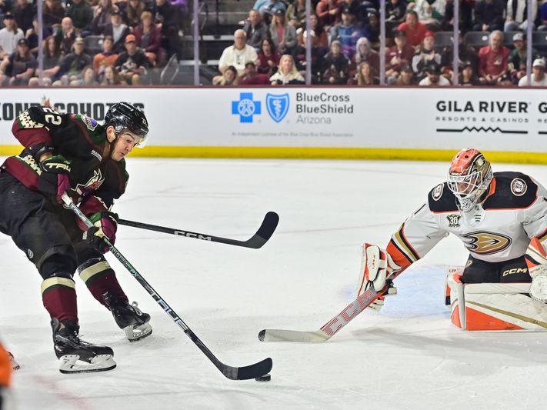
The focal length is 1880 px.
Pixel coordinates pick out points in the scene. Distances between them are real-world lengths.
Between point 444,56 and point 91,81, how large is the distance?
12.1 ft

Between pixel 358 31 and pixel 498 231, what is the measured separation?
12.0 m

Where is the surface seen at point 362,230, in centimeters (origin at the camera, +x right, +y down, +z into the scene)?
(54, 15, 1142)

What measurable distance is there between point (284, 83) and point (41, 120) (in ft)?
40.7

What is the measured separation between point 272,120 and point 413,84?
1.49m

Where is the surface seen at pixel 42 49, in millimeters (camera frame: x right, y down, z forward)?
(-2384, -1605, 19466)

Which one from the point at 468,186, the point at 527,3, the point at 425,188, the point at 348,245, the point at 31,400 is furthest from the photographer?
the point at 527,3

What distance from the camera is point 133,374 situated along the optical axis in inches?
244

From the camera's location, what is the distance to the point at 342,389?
19.1 feet

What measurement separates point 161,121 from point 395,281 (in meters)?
10.8

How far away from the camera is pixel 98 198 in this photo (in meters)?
7.01

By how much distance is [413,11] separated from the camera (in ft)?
60.6

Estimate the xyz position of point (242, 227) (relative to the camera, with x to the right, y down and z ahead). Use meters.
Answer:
(-0.19, 0.14, 11.52)

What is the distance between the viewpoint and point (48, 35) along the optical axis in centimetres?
1947

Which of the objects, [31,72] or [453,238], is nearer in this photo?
[453,238]

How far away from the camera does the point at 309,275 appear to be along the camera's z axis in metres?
9.10

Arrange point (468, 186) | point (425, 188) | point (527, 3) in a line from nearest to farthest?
point (468, 186)
point (425, 188)
point (527, 3)

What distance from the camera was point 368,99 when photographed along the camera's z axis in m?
18.7

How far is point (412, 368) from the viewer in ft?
20.6

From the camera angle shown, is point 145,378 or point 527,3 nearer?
point 145,378

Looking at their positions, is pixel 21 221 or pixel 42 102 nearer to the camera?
pixel 21 221

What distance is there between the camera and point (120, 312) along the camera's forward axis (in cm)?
697

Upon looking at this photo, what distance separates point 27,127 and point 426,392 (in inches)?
70.0
